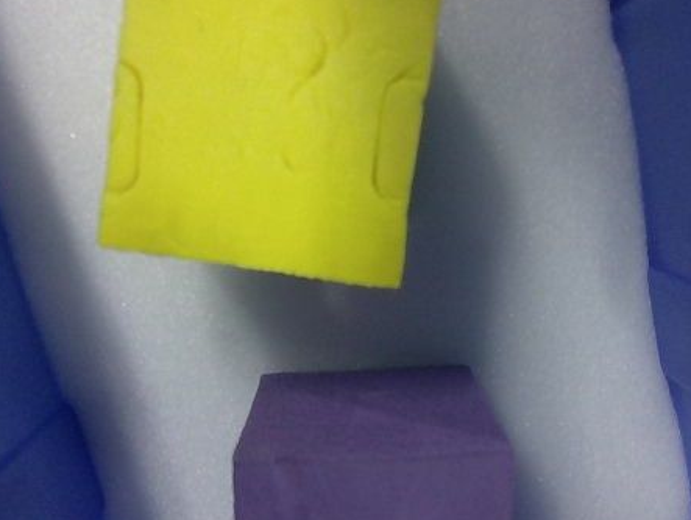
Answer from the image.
**Question:** How far away from the viewer does the surface at (81, 96) sit? Roughly is fine.
**Answer:** about 20cm

**Question:** Depth reading at the surface at (77, 314)? Roughly is fine.
**Answer:** about 21cm

**Question:** What's the distance from my viewpoint to the surface at (128, 263)? Roughly is fine.
**Answer:** about 20cm

**Question:** In this picture, how far from the camera is the surface at (184, 286)? Roughly is fine.
**Answer:** about 20cm

